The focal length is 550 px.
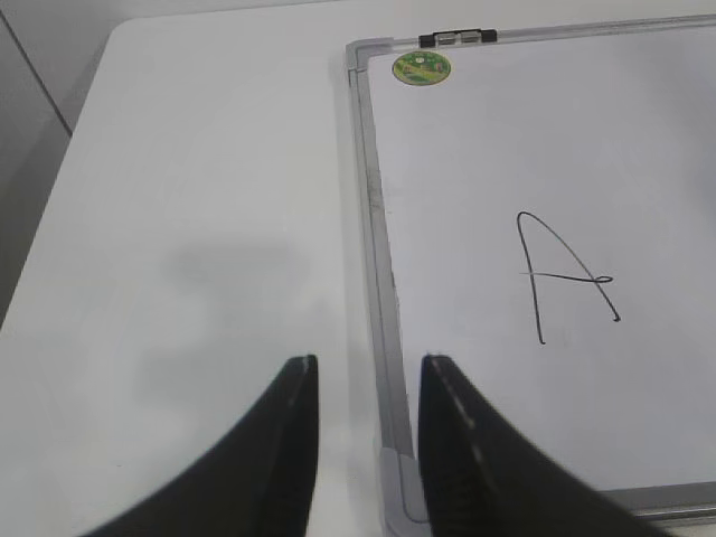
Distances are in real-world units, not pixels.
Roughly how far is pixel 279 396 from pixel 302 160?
15.73 inches

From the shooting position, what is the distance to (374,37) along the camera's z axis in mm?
600

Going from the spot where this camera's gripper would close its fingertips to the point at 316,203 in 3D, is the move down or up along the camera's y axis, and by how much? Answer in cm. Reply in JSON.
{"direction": "up", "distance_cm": 7.4}

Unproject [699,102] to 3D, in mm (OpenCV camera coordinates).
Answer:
(306, -132, 497)

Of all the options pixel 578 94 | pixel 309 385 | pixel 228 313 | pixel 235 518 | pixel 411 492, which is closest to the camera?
pixel 235 518

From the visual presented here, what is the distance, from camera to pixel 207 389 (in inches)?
13.67

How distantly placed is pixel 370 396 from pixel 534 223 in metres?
0.183

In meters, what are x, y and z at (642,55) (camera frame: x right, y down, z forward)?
(0.281, -0.192, 0.548)

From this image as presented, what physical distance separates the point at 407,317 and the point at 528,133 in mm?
218

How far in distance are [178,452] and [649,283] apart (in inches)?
12.58

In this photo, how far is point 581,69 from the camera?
53.7 cm

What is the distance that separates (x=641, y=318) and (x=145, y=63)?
52.8 centimetres

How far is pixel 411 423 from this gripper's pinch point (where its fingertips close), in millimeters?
210

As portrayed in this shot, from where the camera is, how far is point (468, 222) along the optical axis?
1.372 feet

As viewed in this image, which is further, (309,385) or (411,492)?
(411,492)

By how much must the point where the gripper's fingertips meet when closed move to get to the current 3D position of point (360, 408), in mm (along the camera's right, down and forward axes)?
(-1, 60, 213)

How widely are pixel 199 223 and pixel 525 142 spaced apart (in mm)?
280

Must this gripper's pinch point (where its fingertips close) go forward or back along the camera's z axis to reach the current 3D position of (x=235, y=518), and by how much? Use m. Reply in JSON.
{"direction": "back", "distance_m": 0.056}

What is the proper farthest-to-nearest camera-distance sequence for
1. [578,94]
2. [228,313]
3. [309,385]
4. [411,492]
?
[578,94], [228,313], [411,492], [309,385]

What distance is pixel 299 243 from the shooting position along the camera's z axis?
16.54 inches

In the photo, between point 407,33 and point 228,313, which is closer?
point 228,313

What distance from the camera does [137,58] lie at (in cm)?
59.6

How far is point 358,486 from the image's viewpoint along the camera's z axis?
0.998ft

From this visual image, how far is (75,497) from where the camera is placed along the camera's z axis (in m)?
0.309

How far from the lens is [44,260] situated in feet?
1.381

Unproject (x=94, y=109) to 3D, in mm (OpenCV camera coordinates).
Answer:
(-257, -138, 541)

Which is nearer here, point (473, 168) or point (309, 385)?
point (309, 385)
